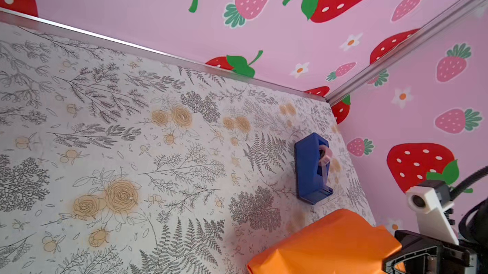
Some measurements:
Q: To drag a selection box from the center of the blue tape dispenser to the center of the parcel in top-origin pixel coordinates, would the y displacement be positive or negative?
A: Positive
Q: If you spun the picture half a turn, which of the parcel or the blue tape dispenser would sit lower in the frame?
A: The blue tape dispenser
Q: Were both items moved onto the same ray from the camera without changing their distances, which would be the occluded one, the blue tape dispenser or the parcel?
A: The blue tape dispenser
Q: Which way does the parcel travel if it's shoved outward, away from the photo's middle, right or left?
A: Right
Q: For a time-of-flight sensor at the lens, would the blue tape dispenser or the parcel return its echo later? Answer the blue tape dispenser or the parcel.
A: The blue tape dispenser
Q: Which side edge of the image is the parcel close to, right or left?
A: Right
